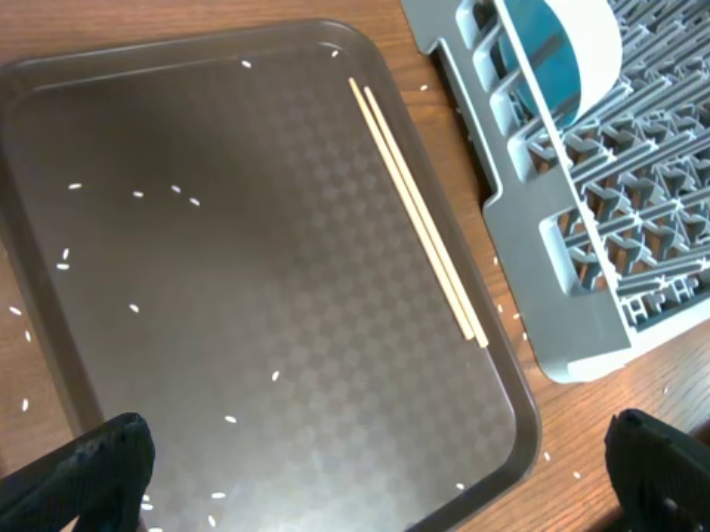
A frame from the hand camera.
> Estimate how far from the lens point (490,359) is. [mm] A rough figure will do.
390 millimetres
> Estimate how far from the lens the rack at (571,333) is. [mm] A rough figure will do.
360 millimetres
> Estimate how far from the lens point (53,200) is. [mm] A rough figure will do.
321 millimetres
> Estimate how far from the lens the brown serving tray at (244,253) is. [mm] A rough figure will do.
351 millimetres
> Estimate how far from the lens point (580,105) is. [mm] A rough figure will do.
360 millimetres
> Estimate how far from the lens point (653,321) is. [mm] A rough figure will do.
433 millimetres
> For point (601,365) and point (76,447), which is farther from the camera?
point (601,365)
